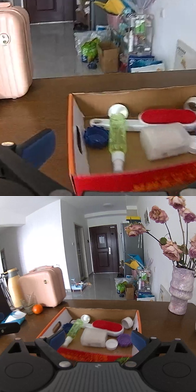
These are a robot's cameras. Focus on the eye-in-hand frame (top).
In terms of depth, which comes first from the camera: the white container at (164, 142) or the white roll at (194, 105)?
white container

